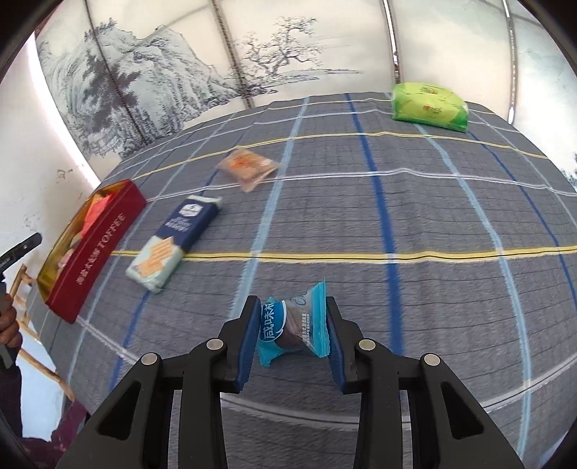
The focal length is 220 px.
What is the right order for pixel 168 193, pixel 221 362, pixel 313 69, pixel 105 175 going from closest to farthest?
pixel 221 362 < pixel 168 193 < pixel 313 69 < pixel 105 175

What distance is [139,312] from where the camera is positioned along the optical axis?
167mm

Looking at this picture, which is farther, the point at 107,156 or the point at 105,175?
the point at 105,175

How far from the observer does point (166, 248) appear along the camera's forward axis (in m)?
0.19

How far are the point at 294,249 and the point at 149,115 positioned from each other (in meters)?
0.90

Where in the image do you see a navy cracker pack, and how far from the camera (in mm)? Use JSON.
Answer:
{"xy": [177, 241], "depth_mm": 193}

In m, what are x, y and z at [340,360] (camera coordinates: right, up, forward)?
(0.019, -0.044, 0.075)

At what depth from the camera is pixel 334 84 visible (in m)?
0.55

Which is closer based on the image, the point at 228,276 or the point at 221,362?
the point at 221,362

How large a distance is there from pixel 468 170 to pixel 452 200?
0.08 metres

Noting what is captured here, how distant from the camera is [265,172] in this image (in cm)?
24.2

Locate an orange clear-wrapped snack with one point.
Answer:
[249,167]

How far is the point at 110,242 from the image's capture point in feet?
0.80

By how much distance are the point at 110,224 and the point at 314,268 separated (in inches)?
11.36

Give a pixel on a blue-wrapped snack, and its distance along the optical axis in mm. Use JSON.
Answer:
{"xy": [296, 324], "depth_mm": 100}

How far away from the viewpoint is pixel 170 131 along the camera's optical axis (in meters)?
0.72

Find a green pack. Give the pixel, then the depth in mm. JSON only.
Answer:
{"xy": [428, 106], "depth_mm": 251}

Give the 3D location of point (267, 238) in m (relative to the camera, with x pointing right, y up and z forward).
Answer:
(-0.018, 0.005, 0.189)

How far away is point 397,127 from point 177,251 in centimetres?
34.6

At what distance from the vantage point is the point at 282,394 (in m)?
0.11

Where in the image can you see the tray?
[97,248]

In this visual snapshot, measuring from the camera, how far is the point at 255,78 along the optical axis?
569 millimetres
